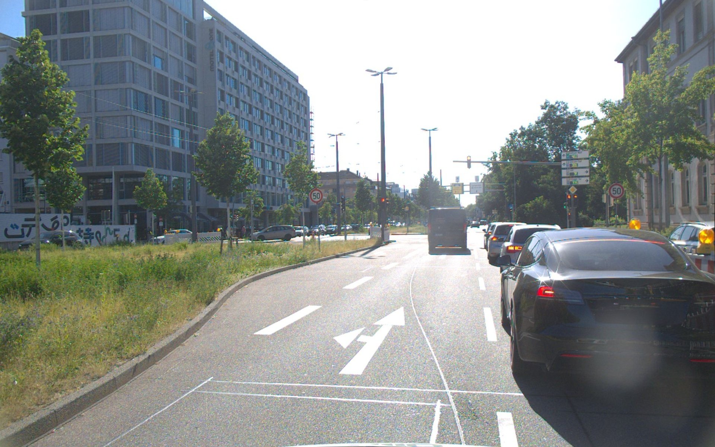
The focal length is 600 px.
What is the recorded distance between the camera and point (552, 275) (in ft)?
18.0

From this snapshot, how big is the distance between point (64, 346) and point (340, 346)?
3.14m

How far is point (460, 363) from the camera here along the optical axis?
6629 millimetres

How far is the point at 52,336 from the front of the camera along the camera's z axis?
740 centimetres

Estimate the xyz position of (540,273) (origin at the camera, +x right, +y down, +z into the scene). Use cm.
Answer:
(167, 48, 566)

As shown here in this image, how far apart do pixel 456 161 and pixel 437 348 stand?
37133 millimetres

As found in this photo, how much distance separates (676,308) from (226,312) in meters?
7.38

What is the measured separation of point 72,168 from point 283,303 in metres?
5.65

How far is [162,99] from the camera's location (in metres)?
78.3

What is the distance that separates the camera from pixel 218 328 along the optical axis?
8740mm

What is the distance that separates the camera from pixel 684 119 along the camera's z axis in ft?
66.9

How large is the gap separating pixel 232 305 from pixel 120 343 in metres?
4.20

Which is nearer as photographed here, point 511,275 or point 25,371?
point 25,371

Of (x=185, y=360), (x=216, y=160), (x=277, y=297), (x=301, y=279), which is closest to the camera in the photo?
(x=185, y=360)

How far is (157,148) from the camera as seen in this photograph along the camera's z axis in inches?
3032

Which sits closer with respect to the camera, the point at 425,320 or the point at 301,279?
the point at 425,320

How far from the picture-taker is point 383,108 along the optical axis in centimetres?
4516

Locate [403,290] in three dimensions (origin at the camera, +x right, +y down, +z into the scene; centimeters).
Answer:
(90, 150, 1340)

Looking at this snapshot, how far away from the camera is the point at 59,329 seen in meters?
7.47

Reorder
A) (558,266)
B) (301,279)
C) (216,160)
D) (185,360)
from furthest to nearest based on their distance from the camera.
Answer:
(216,160)
(301,279)
(185,360)
(558,266)

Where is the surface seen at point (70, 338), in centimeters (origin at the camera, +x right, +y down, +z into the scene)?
(-316, 122, 650)

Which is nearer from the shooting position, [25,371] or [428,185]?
[25,371]

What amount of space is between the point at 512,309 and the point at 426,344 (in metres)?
1.70
